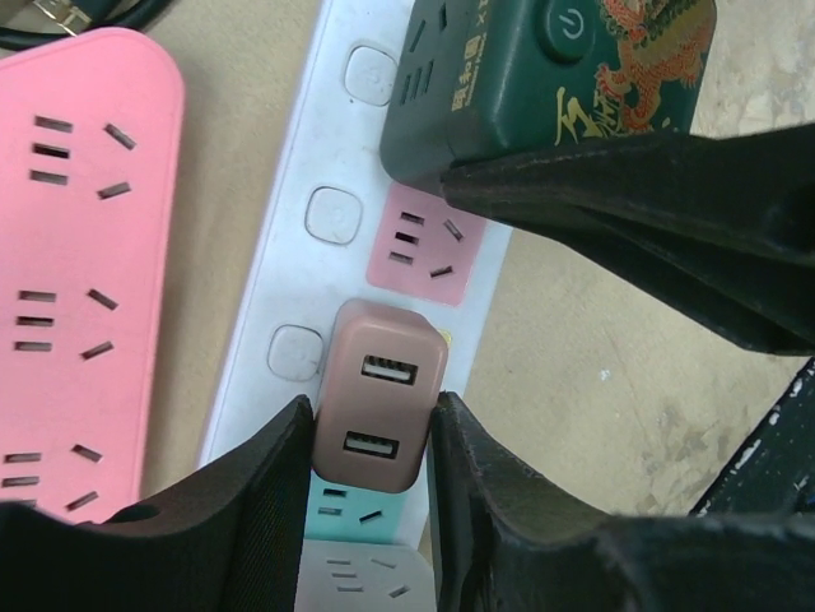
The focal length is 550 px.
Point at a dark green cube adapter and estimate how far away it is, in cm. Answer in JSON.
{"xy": [555, 70], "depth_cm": 10.8}
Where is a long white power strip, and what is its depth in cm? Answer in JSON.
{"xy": [333, 166], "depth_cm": 15.7}
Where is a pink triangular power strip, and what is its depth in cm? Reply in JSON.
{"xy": [0, 282], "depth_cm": 12.9}
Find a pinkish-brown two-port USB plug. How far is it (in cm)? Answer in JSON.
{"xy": [378, 412], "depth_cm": 12.5}
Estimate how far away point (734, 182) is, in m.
0.07
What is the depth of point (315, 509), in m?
0.17
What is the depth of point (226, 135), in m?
0.17
